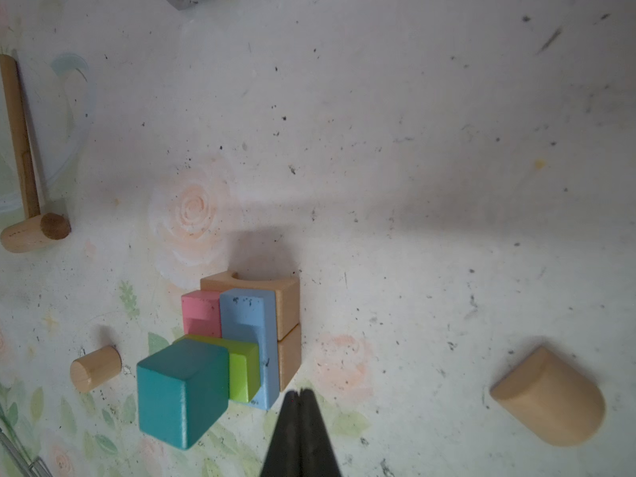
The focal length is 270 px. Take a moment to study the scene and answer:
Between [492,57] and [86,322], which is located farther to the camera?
[86,322]

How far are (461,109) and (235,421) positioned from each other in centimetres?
25.0

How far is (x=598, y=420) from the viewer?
12.4 cm

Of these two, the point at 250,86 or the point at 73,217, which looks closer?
the point at 250,86

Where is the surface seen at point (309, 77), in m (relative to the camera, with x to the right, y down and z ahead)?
(-0.006, -0.091, 0.167)

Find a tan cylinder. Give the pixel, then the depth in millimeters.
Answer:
[95, 369], 222 millimeters

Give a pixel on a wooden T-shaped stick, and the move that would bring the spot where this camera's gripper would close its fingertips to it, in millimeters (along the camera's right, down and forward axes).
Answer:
[23,165], offset (-284, -124, 156)

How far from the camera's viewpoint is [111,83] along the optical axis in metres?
0.218

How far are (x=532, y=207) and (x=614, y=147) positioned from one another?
35mm

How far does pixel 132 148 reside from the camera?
0.217 meters

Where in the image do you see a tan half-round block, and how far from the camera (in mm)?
(548,396), 127 mm

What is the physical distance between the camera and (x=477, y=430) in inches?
5.97

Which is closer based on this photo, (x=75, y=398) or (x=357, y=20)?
(x=357, y=20)

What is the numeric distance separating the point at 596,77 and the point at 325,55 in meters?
0.125

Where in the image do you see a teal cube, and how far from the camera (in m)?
(182,390), 0.103 m

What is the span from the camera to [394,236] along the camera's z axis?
158mm

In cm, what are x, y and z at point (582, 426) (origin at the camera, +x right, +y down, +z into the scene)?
(11.8, 7.8, 12.4)

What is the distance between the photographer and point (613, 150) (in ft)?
0.421

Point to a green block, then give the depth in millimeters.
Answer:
(245, 374), 128 millimeters

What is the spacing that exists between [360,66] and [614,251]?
0.148 metres

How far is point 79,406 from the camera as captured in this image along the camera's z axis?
274 mm

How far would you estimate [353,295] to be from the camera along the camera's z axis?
0.168 meters
